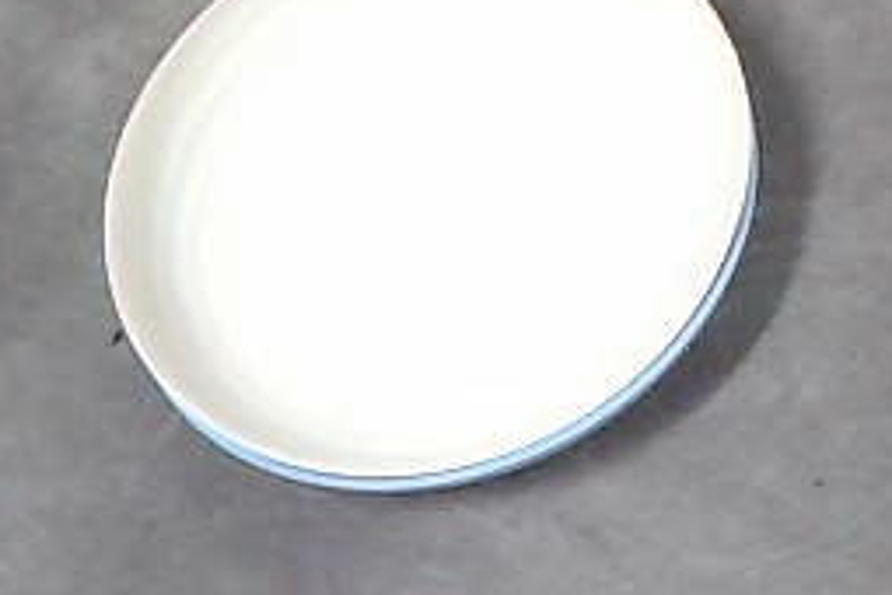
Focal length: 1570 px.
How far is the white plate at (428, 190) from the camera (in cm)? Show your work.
Physical size ≈ 20.0 cm
Opposite edges: (135, 342), (730, 45)
Size in pixels = √((730 - 135)² + (342 - 45)²) = 665 px
Depth = focal length × physical size / size in pixels = 1570 × 20.0 / 665 = 47.2 cm
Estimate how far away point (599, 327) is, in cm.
46.2
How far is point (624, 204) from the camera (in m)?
0.476
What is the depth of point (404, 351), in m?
0.478
